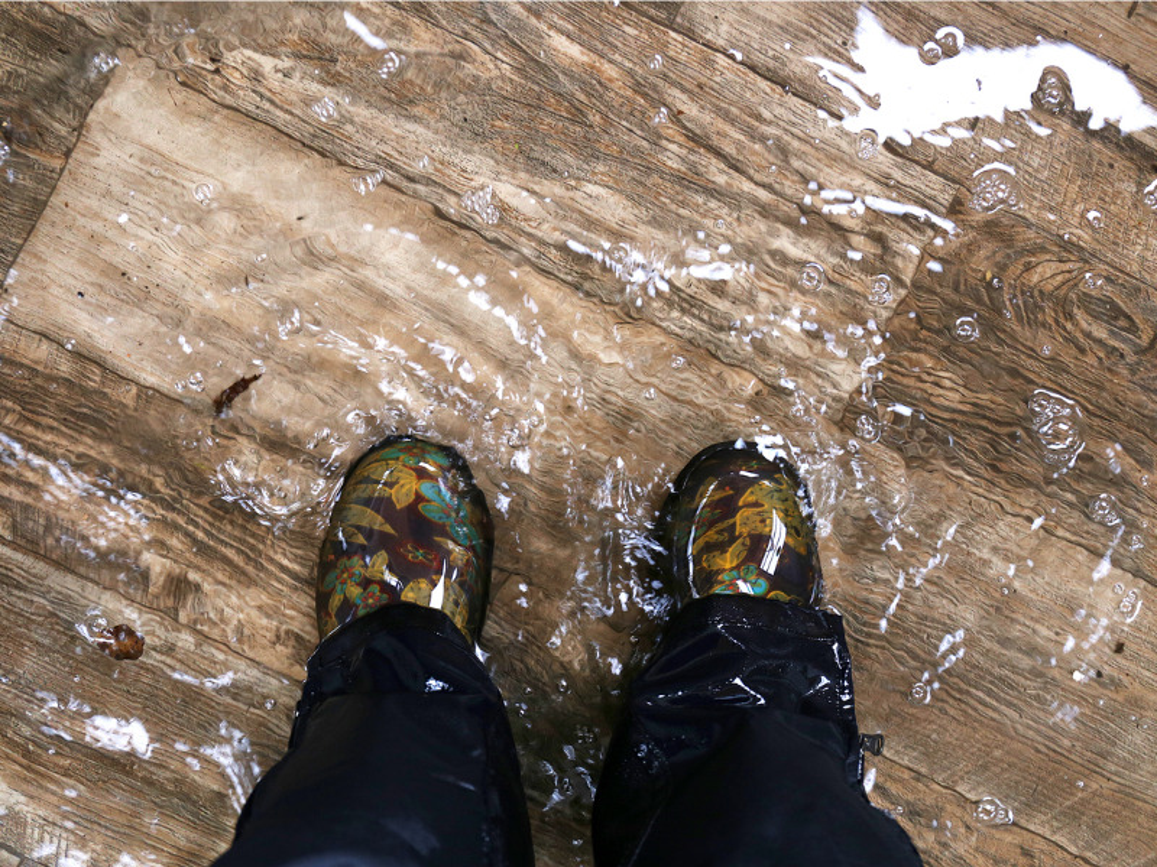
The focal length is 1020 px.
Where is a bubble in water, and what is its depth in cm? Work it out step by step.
Position in the image: (1056, 428)
Edge pixels: (1044, 389), (1069, 468)
Size in the image = √((1069 − 1044)² + (468 − 389)²) = 83 px
Real size ≈ 5.5 cm
Distance from the camera = focal length × real size ÷ size in the image = 1020 × 5.5 ÷ 83 = 67.6 cm
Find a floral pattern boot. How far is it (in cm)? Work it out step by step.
Position in the image: (407, 538)
Edge pixels: (324, 636), (457, 453)
Size in the image = √((457 − 324)² + (636 − 453)²) = 226 px
Real size ≈ 14.0 cm
Distance from the camera = focal length × real size ÷ size in the image = 1020 × 14.0 ÷ 226 = 63.2 cm
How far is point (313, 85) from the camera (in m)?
0.658
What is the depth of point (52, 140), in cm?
65.0
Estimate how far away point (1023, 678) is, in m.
0.662
